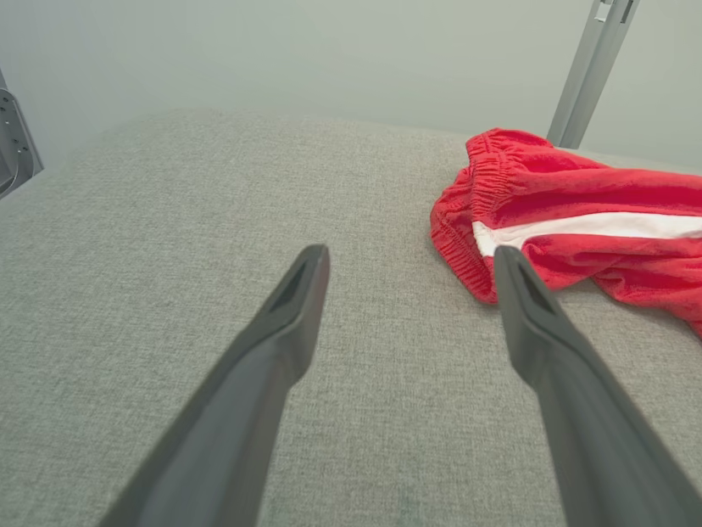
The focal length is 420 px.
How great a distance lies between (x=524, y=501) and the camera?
0.163 meters

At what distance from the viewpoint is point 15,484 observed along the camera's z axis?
0.167 meters

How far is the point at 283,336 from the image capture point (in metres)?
0.081

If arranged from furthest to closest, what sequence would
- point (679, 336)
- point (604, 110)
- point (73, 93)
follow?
point (73, 93), point (604, 110), point (679, 336)

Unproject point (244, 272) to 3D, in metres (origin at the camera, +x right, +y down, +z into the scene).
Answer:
(-0.059, 0.005, 0.246)

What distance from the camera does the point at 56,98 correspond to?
0.774 meters

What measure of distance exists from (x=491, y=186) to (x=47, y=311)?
0.239m

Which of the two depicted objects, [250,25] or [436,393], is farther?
[250,25]

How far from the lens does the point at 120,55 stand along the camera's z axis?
2.334 feet

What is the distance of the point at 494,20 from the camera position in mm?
609

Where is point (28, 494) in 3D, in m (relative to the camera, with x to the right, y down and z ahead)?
(-0.119, 0.085, 0.165)

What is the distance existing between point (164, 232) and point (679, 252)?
12.18 inches

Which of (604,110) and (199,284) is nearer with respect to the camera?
(199,284)

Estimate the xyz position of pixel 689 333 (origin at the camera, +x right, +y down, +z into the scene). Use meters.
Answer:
(0.196, 0.042, 0.217)

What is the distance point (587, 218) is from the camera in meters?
0.219

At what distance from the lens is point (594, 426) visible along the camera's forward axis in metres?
0.061

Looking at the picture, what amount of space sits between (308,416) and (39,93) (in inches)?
34.68

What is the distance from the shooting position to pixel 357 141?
39.1cm

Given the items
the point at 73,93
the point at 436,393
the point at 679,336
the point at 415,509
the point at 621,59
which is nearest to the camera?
the point at 415,509

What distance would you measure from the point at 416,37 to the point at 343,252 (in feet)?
1.756

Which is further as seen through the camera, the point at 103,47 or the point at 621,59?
the point at 103,47

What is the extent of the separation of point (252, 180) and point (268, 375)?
10.55 inches

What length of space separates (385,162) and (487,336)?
0.633 ft
